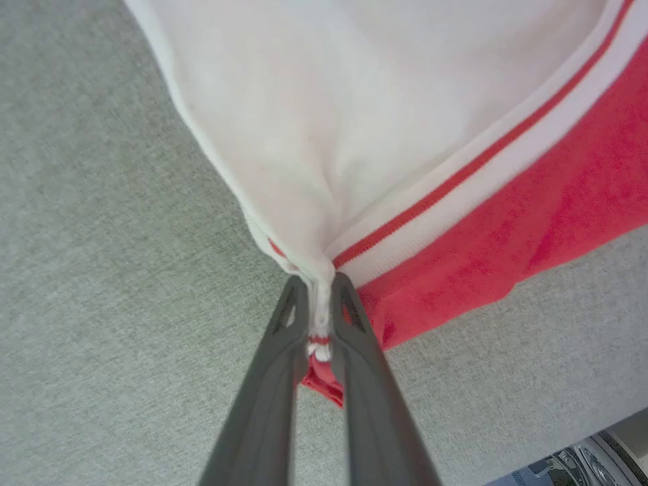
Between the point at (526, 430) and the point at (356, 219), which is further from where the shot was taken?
the point at (526, 430)
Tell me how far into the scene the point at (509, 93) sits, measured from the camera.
9.5 centimeters
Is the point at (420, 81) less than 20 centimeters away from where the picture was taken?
yes
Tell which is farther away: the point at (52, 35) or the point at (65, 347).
the point at (65, 347)
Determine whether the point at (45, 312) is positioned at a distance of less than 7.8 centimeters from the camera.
no
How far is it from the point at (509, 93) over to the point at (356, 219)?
5.9 centimeters
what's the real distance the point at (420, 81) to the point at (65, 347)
14.5 centimeters
